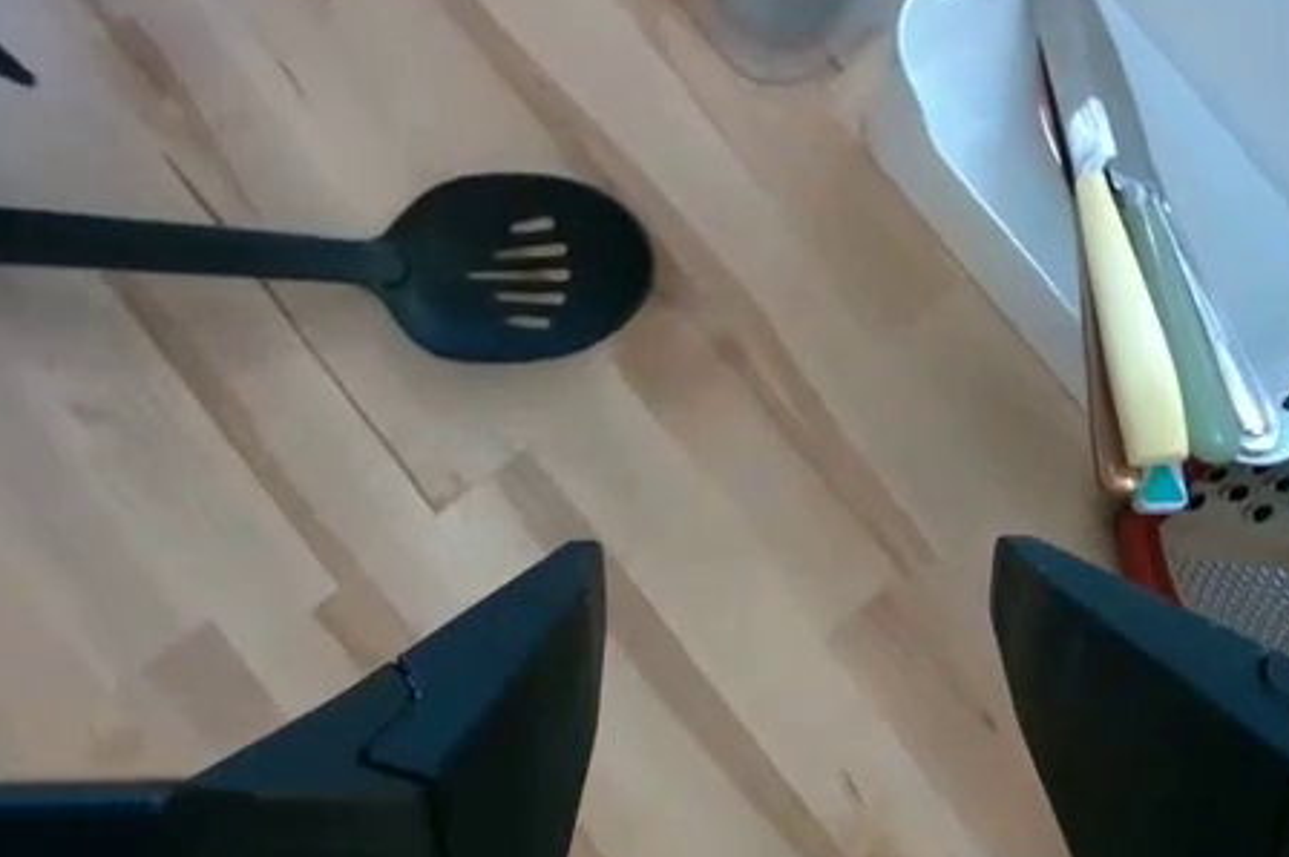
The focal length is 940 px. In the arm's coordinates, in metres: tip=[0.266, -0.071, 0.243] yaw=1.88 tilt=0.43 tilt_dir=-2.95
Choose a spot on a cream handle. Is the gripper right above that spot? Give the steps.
Cream handle: at (1140, 363)
Where the gripper would land: (724, 523)
Error right in the picture ≈ 0.129 m
Error up in the picture ≈ 0.052 m
Picture right, in the arm's axes = (cos(yaw), sin(yaw)) = (cos(1.88), sin(1.88)) = (-0.304, 0.953)
Picture up, in the arm's axes = (-sin(yaw), cos(yaw)) = (-0.953, -0.304)
Move = error right * picture right + error up * picture up = 0.129 * (-0.304, 0.953) + 0.052 * (-0.953, -0.304) = (-0.089, 0.107) m
Target = tip + move = (0.266, -0.071) + (-0.089, 0.107) = (0.177, 0.036) m
Distance to move = sqrt((-0.089)^2 + 0.107^2) = 0.139 m
Lined up (within 0.02 m)? 0.139 >= 0.02, so no
